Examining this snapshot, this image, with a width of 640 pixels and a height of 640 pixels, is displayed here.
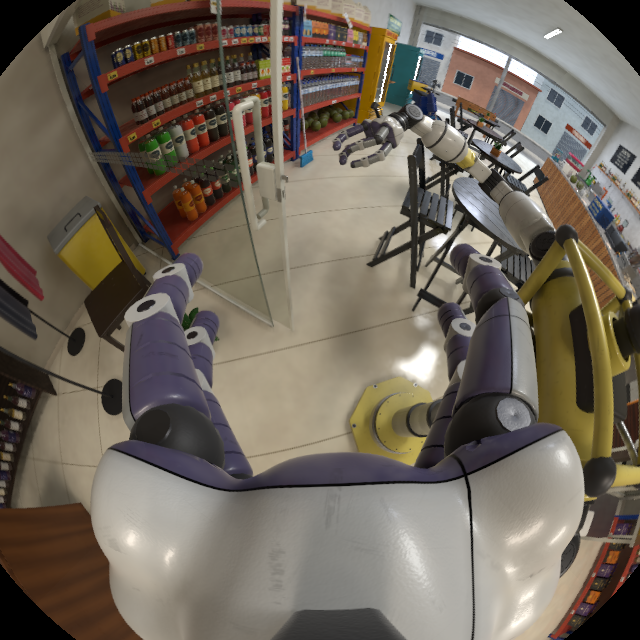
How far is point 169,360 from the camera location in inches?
2.88

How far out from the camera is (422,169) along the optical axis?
132.3 centimetres

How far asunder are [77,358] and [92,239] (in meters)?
1.08

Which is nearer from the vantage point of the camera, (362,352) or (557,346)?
(557,346)

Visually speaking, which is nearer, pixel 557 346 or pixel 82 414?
pixel 557 346

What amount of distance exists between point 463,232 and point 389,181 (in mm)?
1068

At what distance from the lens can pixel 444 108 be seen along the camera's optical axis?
6023 mm

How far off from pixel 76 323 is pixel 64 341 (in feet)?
0.75

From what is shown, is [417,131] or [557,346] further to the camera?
[417,131]

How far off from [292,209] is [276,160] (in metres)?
1.72

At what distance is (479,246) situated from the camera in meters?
2.15

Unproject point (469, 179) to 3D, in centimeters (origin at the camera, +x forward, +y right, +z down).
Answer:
(110.8, 91.2, -85.7)

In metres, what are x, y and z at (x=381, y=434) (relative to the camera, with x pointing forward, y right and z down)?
(1.190, 0.334, 0.623)

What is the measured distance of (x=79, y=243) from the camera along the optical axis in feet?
3.26

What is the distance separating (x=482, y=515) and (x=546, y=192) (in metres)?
6.32

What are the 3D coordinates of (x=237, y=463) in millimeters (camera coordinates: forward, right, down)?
(99, -40, 70)

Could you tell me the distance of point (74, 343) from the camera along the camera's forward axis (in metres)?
1.38

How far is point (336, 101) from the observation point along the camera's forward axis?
2.47m

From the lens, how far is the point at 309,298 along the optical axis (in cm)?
171.9

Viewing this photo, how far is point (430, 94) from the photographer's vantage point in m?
3.07

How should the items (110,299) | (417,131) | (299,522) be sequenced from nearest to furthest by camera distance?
(299,522)
(417,131)
(110,299)

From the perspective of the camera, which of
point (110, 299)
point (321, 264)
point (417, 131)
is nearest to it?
point (417, 131)

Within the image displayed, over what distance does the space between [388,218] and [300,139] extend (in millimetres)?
1782
